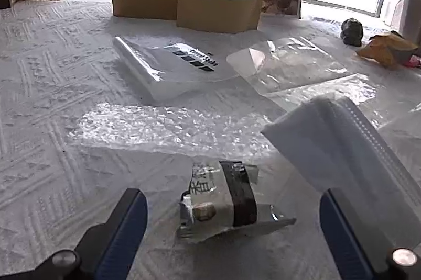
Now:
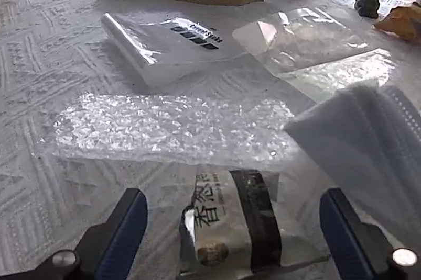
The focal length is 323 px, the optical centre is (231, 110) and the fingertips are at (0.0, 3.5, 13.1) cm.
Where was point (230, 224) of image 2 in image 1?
[217, 192]
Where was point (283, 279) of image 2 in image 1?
[258, 244]
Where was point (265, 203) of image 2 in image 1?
[245, 182]
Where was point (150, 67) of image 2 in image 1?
[156, 84]
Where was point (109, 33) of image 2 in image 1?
[120, 54]
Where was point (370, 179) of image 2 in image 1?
[328, 170]
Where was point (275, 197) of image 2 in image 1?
[252, 178]
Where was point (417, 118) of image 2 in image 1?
[365, 122]
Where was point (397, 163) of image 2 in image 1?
[351, 159]
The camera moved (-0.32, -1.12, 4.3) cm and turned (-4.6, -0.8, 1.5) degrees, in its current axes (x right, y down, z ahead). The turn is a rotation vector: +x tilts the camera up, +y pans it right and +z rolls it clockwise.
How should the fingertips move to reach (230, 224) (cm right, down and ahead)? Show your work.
Same point in image 1: (217, 192)
Lens distortion: small
With the camera's turn undone = (217, 192) rotated by (4.6, 0.8, -1.5) degrees = (223, 165)
Parallax in y = 165 - 224 = -59 px
Pixels from centre = 165 - 110 = 55 px
Depth = (focal length * move down - pixels from centre * move ahead) / parallax = (323 * (-1.12) - 55 * 4.3) / (-59) = (-361.76 - 236.5) / (-59) = -598.26 / (-59) = 10.1 cm
Right of the camera = (x - centre x) * depth / focal length = (230 - 231) * 10.1 / 323 = 0.0 cm
Down from the camera = (y - centre y) * depth / focal length = (224 - 110) * 10.1 / 323 = 3.6 cm
Offset = (right, down, depth) - fingertips = (0.0, 3.6, 10.1) - (0.0, 3.5, 13.1) = (0.0, 0.1, -3.0) cm
Is that point where the fingertips would close? maybe
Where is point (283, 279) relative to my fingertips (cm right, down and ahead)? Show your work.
Same point in image 1: (258, 244)
Lens distortion: too large to triangulate
Depth by eye: about 11.3 cm
Right of the camera: about 2.0 cm
Down from the camera: about 6.6 cm
Offset = (right, down, depth) - fingertips = (2.0, 6.6, 11.3) - (0.0, 3.5, 13.1) = (2.0, 3.1, -1.8) cm
Is that point where the fingertips would close? no
